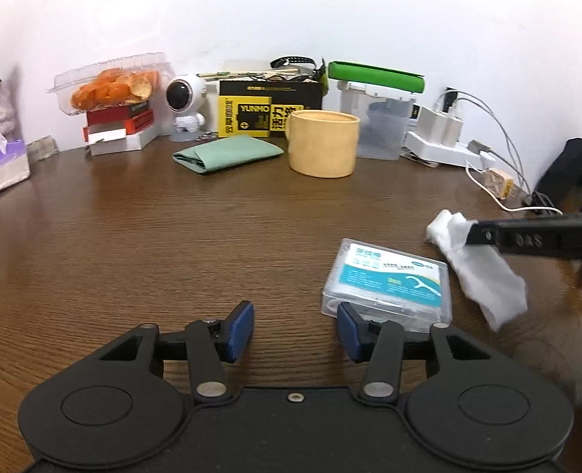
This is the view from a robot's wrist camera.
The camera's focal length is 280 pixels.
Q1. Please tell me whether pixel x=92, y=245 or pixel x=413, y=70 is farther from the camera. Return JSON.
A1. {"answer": "pixel x=413, y=70"}

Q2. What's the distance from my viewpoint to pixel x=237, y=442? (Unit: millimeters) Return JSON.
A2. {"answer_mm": 40}

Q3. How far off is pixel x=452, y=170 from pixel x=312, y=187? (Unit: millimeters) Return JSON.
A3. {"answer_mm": 292}

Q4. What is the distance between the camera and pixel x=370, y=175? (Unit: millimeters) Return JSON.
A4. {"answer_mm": 380}

